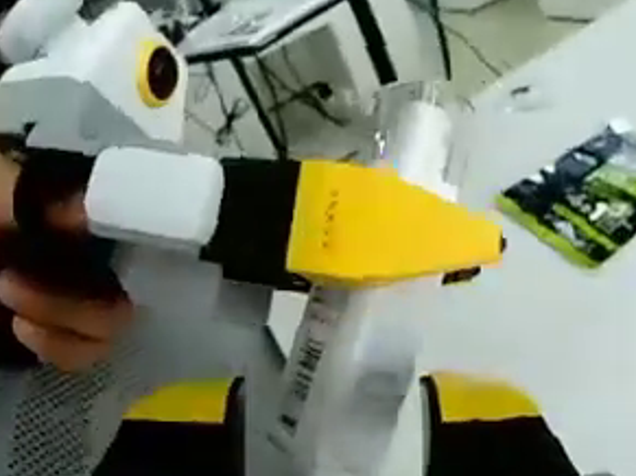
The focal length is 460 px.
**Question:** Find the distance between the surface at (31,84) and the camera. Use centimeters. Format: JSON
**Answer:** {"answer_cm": 12.9}

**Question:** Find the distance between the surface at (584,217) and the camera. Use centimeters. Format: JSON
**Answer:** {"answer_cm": 29.6}

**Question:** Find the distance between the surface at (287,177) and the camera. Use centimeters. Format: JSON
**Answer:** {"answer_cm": 10.8}

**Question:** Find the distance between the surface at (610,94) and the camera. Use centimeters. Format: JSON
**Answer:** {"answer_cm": 39.9}

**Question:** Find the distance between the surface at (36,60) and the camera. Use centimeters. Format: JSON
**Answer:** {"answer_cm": 13.7}

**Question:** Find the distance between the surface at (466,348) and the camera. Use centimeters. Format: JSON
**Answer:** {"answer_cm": 26.3}

